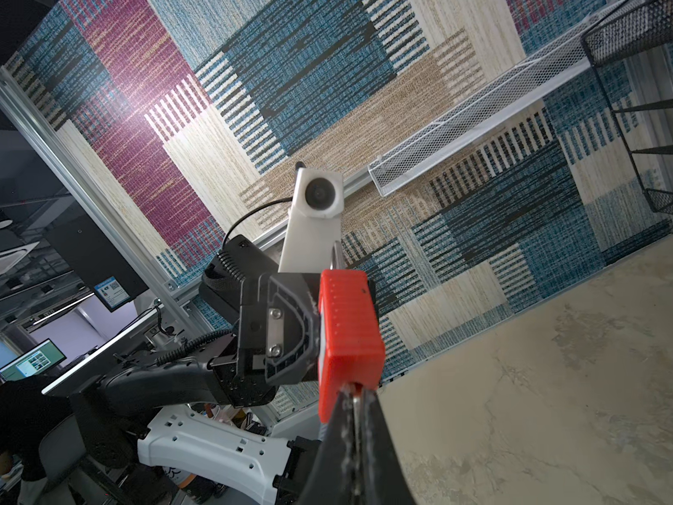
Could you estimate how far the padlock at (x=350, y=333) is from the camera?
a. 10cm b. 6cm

a. 10cm

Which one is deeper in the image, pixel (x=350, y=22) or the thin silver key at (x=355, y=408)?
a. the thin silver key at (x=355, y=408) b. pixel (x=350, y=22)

b. pixel (x=350, y=22)

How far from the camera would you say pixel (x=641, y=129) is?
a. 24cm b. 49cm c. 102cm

b. 49cm

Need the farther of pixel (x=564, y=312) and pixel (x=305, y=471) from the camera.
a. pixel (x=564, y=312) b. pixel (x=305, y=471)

a. pixel (x=564, y=312)

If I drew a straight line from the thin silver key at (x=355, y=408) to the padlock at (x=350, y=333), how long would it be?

2cm.

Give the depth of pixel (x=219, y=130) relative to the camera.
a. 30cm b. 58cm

b. 58cm

